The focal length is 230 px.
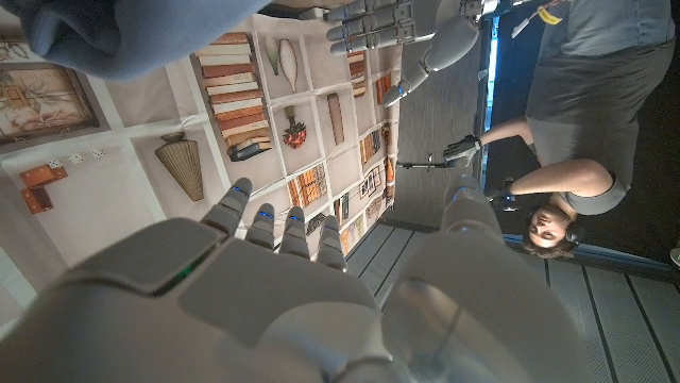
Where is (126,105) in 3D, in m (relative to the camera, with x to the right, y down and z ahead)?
(-0.369, -0.149, 0.416)

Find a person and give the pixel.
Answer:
[574, 138]

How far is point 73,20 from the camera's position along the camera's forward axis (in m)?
0.151

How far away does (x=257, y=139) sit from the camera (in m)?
0.619

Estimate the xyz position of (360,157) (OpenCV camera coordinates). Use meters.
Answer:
(0.111, -0.160, 1.033)

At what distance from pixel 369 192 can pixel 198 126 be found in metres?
0.778

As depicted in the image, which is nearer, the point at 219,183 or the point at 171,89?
the point at 171,89

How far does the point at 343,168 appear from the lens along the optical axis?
940mm

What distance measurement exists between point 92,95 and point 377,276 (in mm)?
1872

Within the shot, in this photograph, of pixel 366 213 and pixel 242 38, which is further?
pixel 366 213

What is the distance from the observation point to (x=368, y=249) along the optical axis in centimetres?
218.2

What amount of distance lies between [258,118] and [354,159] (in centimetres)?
47.2

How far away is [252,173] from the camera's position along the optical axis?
0.617 m

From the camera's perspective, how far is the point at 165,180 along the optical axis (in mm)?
475

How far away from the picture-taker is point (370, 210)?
115.0 centimetres

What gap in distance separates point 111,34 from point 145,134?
1.160ft

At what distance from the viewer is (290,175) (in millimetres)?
722

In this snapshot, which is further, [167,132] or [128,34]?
[167,132]
